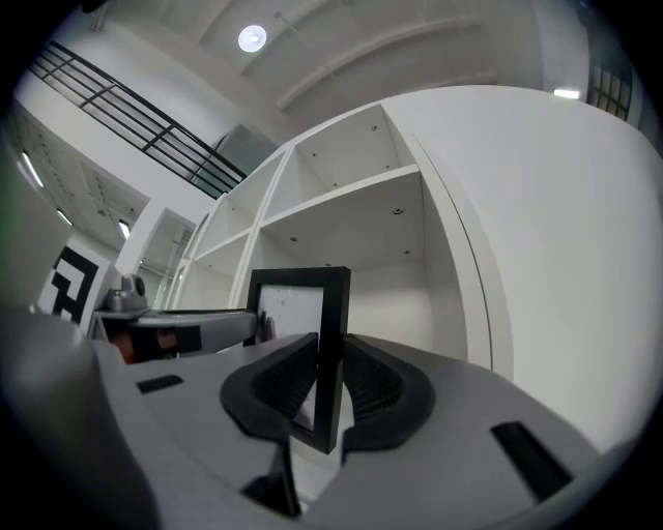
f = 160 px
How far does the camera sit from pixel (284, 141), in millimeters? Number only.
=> 2967
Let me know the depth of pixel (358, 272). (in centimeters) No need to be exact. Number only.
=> 39
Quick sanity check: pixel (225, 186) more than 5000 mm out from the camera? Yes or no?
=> No.
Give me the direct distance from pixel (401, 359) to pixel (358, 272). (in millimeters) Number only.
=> 329
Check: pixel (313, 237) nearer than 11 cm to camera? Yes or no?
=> No.
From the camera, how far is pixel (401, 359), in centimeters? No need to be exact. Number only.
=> 7
